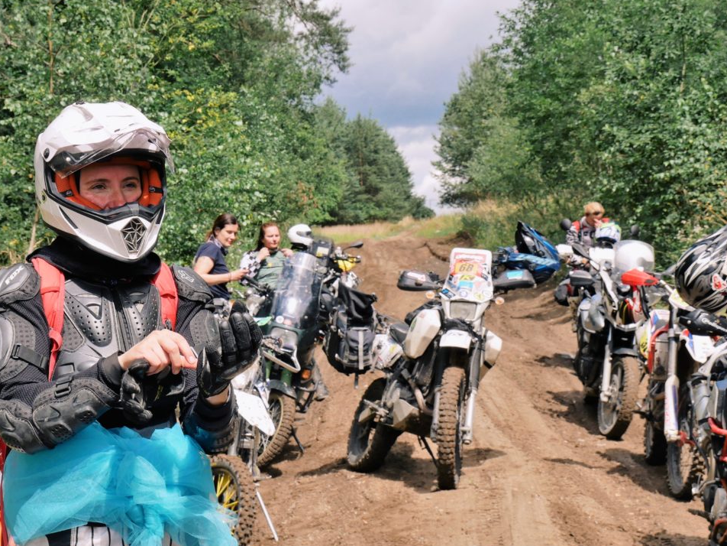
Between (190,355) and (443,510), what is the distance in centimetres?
445

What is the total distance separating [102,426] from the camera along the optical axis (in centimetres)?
222

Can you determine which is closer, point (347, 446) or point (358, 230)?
point (347, 446)

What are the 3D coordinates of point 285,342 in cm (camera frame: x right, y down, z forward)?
(-74, 67, 749)

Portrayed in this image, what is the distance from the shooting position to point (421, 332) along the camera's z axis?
6779mm

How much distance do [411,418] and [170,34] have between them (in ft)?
54.6

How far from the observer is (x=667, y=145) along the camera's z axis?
46.2 ft

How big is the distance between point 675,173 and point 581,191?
852 cm

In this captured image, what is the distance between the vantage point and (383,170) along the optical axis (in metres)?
72.7

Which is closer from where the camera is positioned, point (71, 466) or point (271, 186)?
point (71, 466)

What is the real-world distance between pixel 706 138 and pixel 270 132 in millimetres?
13750

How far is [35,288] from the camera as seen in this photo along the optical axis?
83.6 inches

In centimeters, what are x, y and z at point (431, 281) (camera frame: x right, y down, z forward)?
(62, 8, 716)

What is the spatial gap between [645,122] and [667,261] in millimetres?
2982

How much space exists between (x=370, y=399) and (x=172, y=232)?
20.8ft

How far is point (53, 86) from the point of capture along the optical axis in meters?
11.3

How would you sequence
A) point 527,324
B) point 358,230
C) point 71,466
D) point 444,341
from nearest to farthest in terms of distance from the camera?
point 71,466
point 444,341
point 527,324
point 358,230

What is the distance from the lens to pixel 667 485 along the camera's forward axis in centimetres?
684

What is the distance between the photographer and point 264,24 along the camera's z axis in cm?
3242

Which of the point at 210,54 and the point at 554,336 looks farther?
the point at 210,54

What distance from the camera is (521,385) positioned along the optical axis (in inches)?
423

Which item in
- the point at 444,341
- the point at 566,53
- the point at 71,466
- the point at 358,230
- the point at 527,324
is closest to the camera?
the point at 71,466

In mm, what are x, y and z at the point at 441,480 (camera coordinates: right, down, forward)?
(646, 1710, 6488)
